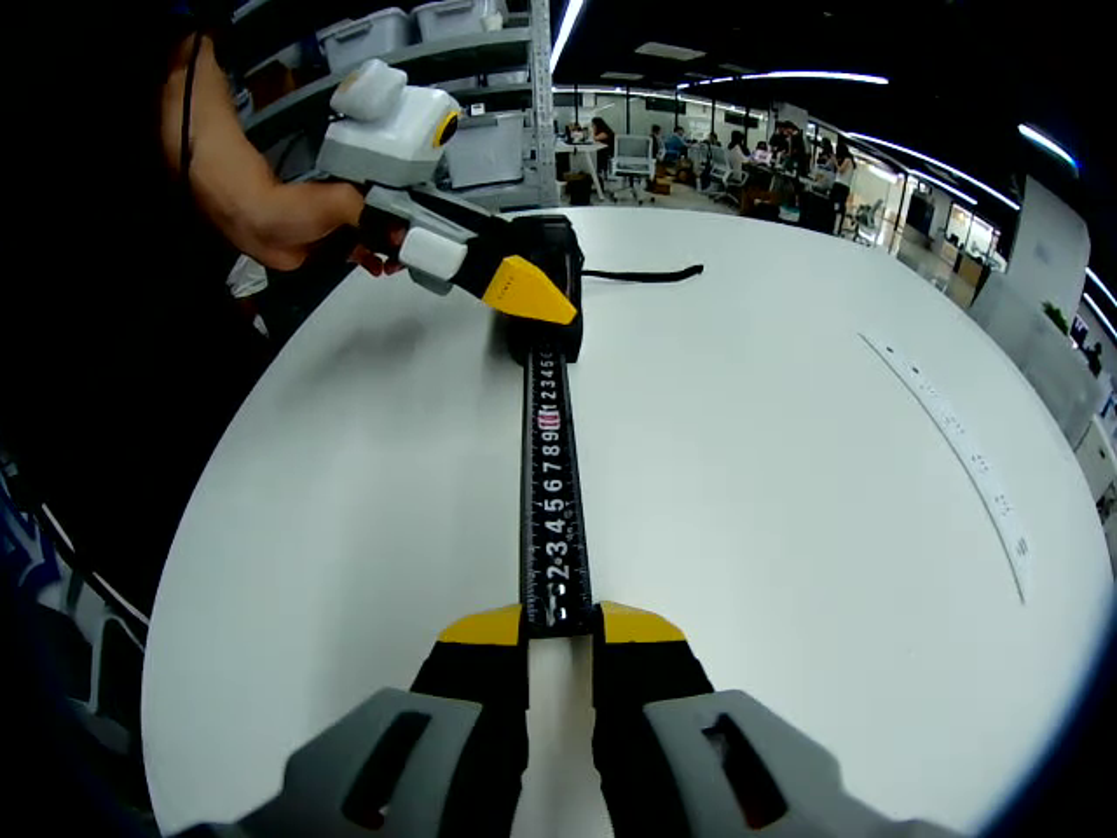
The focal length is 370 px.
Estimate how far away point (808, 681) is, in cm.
9.4
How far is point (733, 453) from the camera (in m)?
0.176
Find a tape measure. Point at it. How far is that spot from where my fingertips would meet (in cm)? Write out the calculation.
Where the fingertips would meet: at (574, 600), depth ≈ 12.5 cm
Tape measure: at (555, 597), depth ≈ 11.3 cm
Forward = object depth − fingertip depth = 11.3 − 12.5 = -1.2 cm
Right of the fingertips ≈ -0.7 cm
Down from the fingertips ≈ -0.7 cm
Total distance = √(forward² + right² + down²) = √((-1.2)² + (-0.7)² + (-0.7)²) = 1.6 cm
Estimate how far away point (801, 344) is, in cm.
24.9
